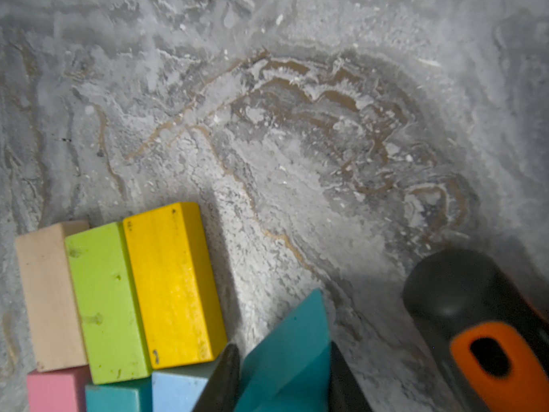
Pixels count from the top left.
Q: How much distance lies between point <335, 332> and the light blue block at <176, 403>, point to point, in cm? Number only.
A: 6.7
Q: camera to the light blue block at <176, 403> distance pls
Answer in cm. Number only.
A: 10.6
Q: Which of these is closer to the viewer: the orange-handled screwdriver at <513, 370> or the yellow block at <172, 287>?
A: orange-handled screwdriver
